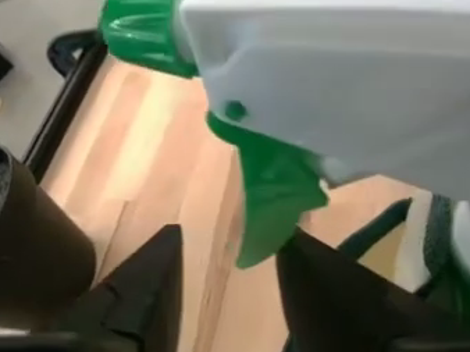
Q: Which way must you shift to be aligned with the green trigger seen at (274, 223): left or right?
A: right
